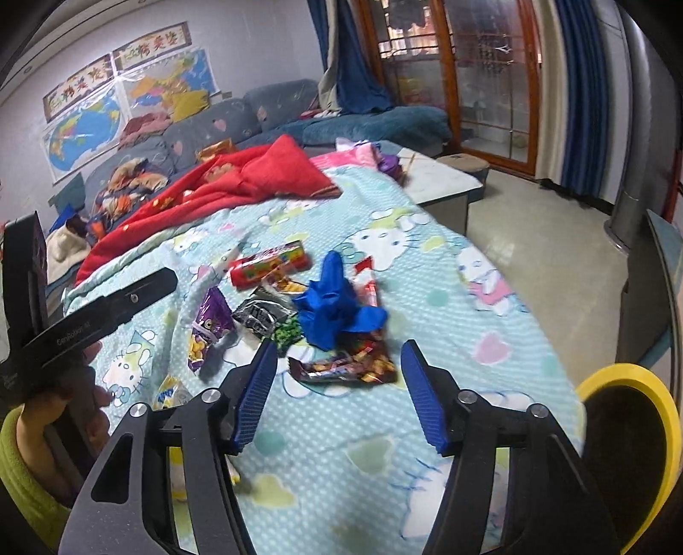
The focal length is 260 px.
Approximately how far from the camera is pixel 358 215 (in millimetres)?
368

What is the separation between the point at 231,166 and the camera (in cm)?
56.7

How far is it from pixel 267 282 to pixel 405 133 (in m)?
1.719

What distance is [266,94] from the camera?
2221 mm

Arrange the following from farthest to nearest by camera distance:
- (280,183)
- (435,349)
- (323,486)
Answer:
1. (280,183)
2. (435,349)
3. (323,486)

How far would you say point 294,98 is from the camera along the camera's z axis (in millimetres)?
2377

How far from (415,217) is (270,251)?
192 millimetres

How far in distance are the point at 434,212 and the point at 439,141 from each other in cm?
159.2

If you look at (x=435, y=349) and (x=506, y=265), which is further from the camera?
(x=506, y=265)

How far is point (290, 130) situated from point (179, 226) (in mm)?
2022

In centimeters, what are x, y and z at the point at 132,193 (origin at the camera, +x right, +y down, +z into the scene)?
(-154.5, -64.6, 142.2)

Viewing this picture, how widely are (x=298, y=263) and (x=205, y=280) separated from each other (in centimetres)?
12.4

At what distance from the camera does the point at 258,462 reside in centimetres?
14.7

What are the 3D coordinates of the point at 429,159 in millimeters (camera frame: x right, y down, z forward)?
(353, -471, 908)

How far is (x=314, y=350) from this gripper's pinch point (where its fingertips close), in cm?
9.7

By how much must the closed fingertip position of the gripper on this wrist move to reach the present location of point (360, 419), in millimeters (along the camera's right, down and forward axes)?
(14, 61, 36)

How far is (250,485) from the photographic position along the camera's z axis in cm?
13.1

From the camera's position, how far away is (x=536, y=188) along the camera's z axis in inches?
57.33

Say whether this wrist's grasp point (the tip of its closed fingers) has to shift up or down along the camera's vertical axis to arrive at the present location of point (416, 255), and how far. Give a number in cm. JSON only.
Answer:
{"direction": "up", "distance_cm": 6.4}

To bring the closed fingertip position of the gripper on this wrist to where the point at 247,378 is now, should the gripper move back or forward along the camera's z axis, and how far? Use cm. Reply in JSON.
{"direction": "back", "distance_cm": 4.3}

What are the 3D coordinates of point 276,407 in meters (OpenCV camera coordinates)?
(-0.049, 0.099, 0.184)

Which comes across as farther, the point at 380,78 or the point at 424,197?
the point at 380,78

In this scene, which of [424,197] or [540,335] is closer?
[540,335]

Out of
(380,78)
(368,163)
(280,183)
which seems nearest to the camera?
(280,183)

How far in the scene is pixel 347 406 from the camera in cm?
17.5

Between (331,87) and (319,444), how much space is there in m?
2.661

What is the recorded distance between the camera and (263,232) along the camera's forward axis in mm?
395
